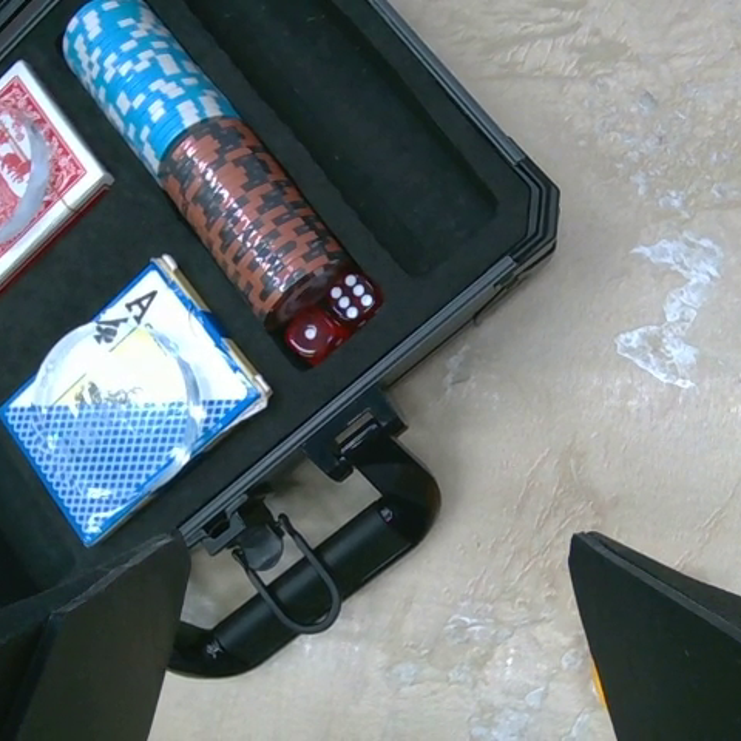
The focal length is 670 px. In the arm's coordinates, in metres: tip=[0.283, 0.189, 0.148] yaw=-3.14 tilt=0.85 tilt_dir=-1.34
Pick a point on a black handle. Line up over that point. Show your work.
Black handle: at (219, 652)
Where the gripper would land: (462, 492)
Error right in the picture ≈ -0.098 m
Error up in the picture ≈ -0.066 m
Picture right, in the arm's axes = (cos(yaw), sin(yaw)) = (cos(-3.14), sin(-3.14)) = (-1.000, -0.002)
Picture up, in the arm's axes = (-sin(yaw), cos(yaw)) = (0.002, -1.000)
Move = error right × picture right + error up × picture up = -0.098 × (-1.000, -0.002) + (-0.066) × (0.002, -1.000) = (0.098, 0.066) m
Target = tip + move = (0.283, 0.189) + (0.098, 0.066) = (0.381, 0.255) m
Length of the move = √(0.098² + 0.066²) = 0.118 m
Lined up already (within 0.02 m)? 0.118 ≥ 0.02, so no
